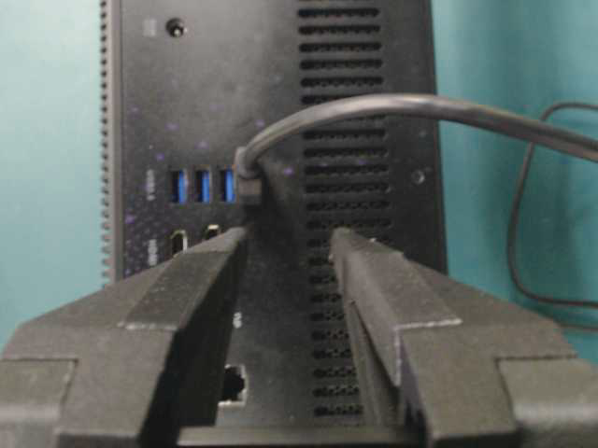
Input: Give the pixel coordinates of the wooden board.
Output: No wooden board visible
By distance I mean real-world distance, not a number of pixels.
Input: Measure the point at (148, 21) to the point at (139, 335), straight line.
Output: Roughly 14.9 cm
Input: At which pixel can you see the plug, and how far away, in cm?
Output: (250, 182), 17.8 cm
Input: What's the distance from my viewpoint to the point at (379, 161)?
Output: Roughly 20.7 cm
